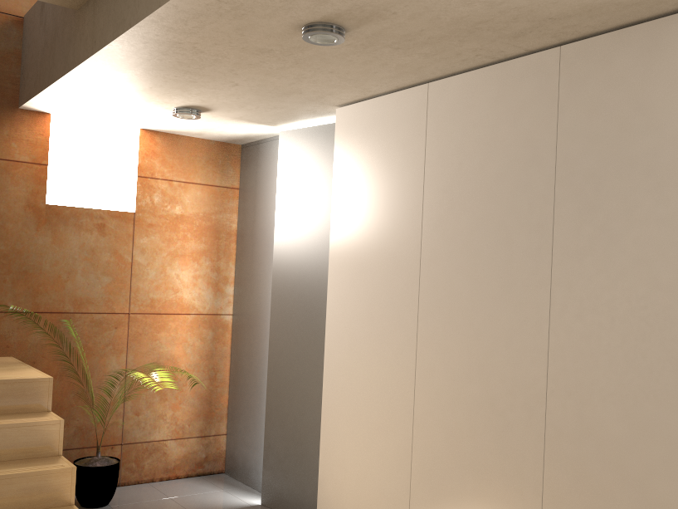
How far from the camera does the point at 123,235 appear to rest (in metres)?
5.20

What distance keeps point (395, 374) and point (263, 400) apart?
5.80 feet

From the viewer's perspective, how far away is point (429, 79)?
3630 mm

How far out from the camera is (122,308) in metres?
5.20

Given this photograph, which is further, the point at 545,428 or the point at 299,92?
the point at 299,92

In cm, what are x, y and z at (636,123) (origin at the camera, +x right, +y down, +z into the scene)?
(109, -48, 268)

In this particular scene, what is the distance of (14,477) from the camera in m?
3.39

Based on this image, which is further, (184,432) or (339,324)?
(184,432)

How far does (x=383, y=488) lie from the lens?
374 centimetres

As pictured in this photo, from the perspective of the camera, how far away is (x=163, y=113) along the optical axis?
15.5ft

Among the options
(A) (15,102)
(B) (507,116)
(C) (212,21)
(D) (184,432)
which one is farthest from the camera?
(D) (184,432)

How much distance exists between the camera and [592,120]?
2.84 meters

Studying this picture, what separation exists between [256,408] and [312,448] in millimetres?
829

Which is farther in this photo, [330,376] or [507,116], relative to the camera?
[330,376]

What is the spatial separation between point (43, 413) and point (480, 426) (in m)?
2.27

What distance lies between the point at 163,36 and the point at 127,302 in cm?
250

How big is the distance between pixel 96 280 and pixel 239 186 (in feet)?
4.25

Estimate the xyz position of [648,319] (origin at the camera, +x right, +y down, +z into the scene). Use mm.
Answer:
(1102, 231, 2590)

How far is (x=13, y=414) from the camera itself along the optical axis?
12.6 feet

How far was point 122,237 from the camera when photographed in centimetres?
520

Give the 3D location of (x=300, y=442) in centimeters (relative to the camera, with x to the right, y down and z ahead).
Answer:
(-24, 119, 466)

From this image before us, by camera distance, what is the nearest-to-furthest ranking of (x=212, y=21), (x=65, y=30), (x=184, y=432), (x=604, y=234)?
(x=604, y=234) → (x=212, y=21) → (x=65, y=30) → (x=184, y=432)

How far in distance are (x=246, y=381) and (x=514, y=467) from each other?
9.09ft
